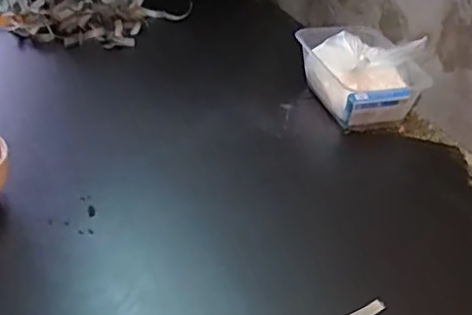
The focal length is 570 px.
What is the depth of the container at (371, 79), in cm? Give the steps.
Opposite edges: (305, 78), (431, 78)
Physical span: about 15.4 cm
Span in the image = 431 - 305 = 126 px
Depth = focal length * physical span / span in the image = 570 * 15.4 / 126 = 69.7 cm
